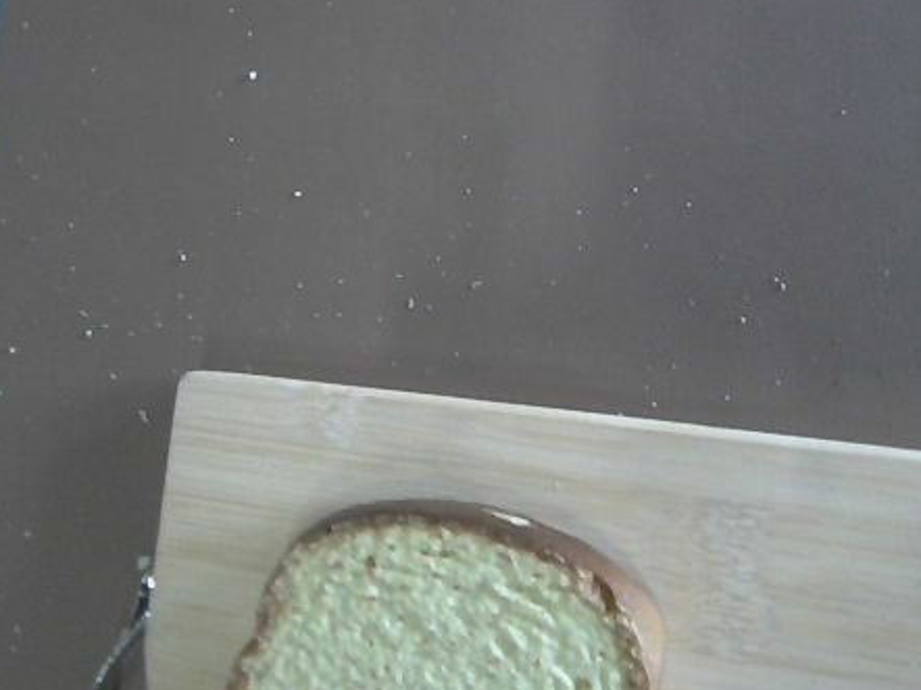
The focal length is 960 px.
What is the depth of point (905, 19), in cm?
26.5
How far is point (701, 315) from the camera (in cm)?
27.0
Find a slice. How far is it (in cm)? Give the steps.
Location: (413, 620)
Edges: (259, 619), (657, 619)
Apparent span = 657 - 259 = 398 px
Physical span: about 10.4 cm
Depth = focal length * physical span / apparent span = 960 * 10.4 / 398 = 25.1 cm
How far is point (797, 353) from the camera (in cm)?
26.3
